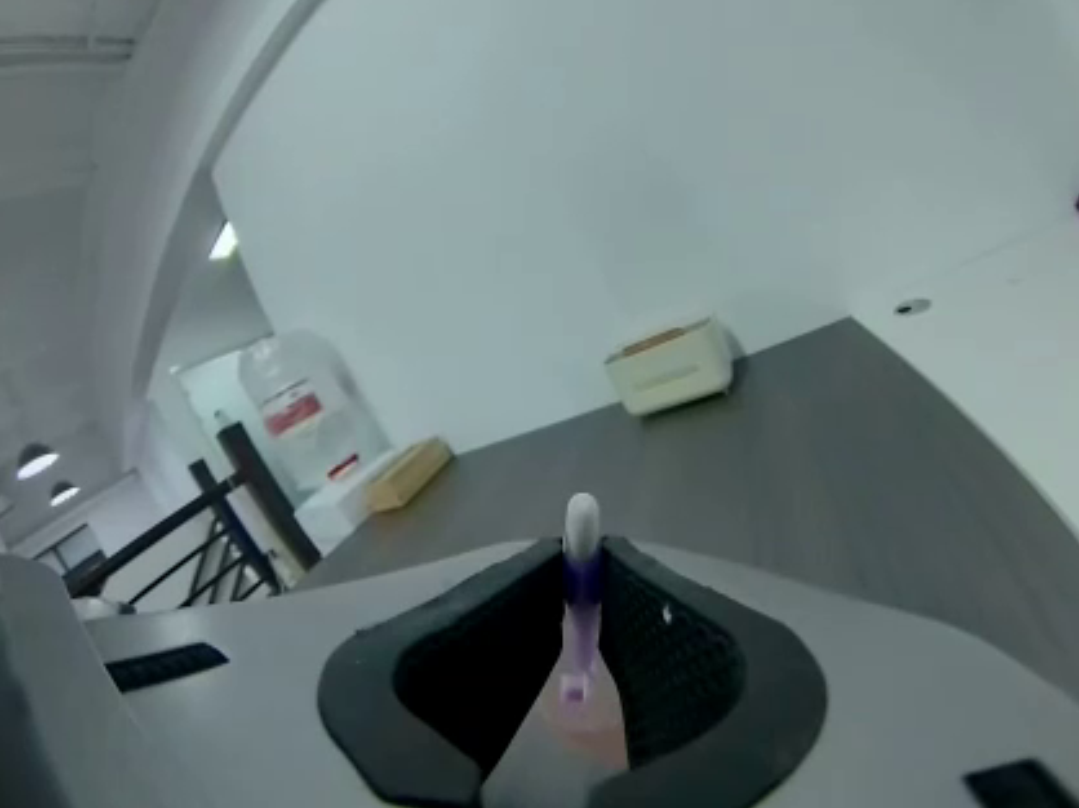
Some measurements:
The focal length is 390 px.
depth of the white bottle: 80.5 cm.
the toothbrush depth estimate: 9.8 cm.
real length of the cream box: 19.4 cm.
